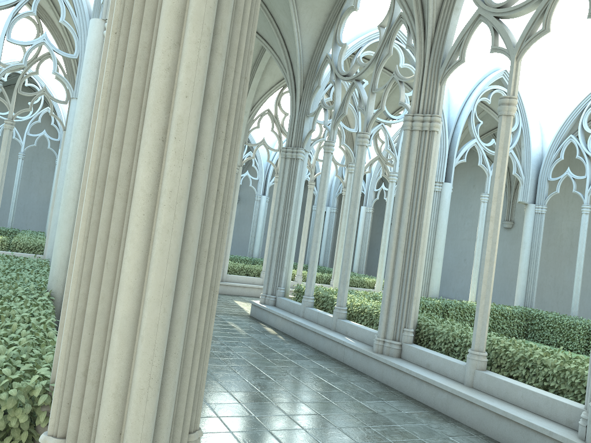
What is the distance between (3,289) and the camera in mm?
5705

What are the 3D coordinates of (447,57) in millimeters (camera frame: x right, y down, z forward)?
(2317, -2493, 7798)

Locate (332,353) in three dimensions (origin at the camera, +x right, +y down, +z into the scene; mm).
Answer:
(637, 2256, 8754)

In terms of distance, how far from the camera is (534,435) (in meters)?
5.18

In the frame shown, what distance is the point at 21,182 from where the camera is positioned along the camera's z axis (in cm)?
2490

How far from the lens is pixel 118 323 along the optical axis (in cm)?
226

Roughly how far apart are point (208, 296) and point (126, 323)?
1.51 feet

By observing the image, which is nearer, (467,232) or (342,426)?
(342,426)

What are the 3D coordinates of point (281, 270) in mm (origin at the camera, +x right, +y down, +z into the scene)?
(-327, 1141, 11839)

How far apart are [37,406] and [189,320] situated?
1.00m

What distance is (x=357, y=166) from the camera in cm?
952

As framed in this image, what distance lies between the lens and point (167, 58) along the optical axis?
7.58 ft

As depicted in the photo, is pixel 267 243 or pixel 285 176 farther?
pixel 267 243

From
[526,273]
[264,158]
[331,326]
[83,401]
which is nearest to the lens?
[83,401]

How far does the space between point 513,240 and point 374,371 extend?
16115 mm

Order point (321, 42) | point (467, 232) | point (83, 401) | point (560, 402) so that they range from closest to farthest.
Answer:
point (83, 401), point (560, 402), point (321, 42), point (467, 232)

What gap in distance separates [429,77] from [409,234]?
2.48 meters

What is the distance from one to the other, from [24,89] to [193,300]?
26.6 metres

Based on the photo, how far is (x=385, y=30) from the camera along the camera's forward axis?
30.8 ft

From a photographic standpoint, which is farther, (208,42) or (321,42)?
(321,42)

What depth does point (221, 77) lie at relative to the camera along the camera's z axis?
2458 mm

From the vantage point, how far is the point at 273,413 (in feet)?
17.8

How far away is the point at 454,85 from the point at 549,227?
26.2ft
